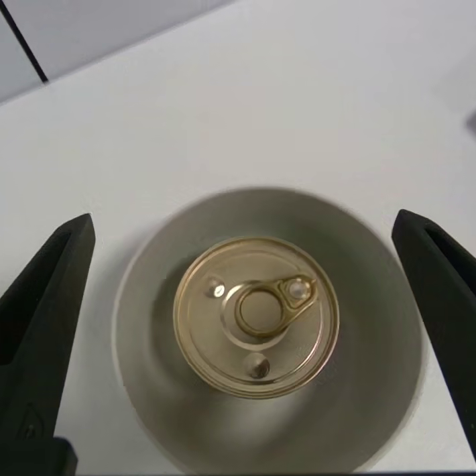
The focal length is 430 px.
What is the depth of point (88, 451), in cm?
21.3
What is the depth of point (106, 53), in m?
0.311
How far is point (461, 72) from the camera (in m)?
0.286
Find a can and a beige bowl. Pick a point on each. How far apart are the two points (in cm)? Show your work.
Can: at (255, 300), depth ≈ 19.9 cm
Beige bowl: at (320, 430), depth ≈ 18.3 cm
Gap across the image ≈ 5.9 cm
Depth gap = 19.9 − 18.3 = 1.6 cm
Total distance = √(gap across the image² + depth gap²) = √(5.9² + 1.6²) = 6.1 cm
